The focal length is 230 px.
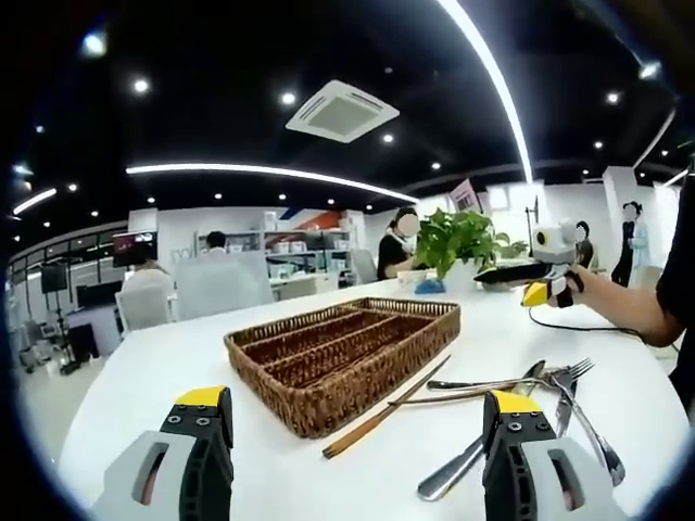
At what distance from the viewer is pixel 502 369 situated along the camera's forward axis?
9.18 inches

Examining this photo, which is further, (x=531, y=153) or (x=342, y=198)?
(x=342, y=198)

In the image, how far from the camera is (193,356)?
1.123ft

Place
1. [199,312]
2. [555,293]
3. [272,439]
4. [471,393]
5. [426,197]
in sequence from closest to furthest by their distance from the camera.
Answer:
[272,439] → [471,393] → [555,293] → [199,312] → [426,197]

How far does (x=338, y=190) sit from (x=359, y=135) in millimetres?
2606

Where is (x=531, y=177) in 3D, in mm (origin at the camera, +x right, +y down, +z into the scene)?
(3562, -2159, 3392)

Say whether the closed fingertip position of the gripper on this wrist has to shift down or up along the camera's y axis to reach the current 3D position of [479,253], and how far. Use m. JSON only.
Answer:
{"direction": "up", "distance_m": 0.146}

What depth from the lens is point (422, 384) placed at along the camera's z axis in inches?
9.43

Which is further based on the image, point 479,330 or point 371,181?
point 371,181

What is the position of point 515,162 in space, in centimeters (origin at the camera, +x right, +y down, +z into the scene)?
(296.3, -227.4, 318.3)

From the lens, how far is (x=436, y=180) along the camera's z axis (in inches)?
174.05

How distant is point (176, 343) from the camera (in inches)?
16.20

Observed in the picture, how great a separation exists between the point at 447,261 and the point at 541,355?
532mm

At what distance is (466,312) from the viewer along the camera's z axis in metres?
0.519

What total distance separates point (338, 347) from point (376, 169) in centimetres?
418.9

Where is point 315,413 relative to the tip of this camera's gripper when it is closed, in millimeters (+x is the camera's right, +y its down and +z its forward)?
(-34, 57, 39)

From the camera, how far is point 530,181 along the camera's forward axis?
11.667 feet

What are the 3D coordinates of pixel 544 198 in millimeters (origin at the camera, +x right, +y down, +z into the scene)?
(3889, -1757, 3414)

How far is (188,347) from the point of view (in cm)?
39.1

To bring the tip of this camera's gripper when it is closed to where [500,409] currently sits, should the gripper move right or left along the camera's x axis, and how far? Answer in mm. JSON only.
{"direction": "right", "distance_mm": 64}

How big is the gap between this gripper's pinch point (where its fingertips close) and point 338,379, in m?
0.067

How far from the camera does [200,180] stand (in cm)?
309.3

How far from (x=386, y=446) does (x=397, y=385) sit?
0.095 metres

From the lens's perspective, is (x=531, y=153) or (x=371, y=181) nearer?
(x=531, y=153)

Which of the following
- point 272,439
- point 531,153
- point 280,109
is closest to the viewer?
point 272,439

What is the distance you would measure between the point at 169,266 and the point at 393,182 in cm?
487.4

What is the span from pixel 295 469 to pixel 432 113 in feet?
10.416
